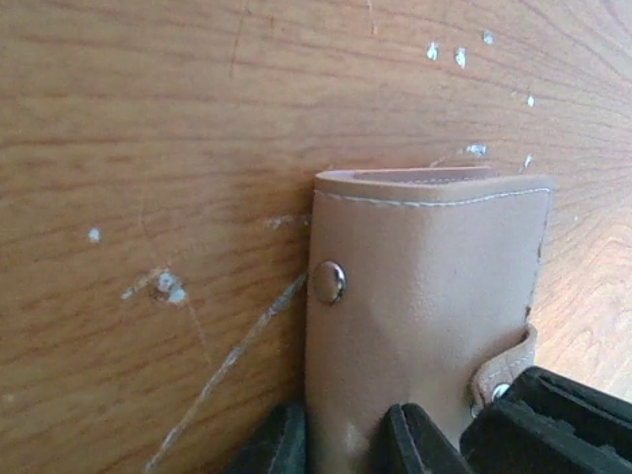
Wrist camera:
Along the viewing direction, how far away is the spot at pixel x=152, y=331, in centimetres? roughly 7.3 cm
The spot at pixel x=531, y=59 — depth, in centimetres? roughly 14.8 cm
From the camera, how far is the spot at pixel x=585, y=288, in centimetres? roughly 24.0 cm
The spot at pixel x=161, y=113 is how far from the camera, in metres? roughly 0.068 m
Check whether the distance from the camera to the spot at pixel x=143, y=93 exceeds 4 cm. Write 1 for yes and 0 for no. 1
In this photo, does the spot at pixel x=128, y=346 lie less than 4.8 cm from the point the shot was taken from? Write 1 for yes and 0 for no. 0
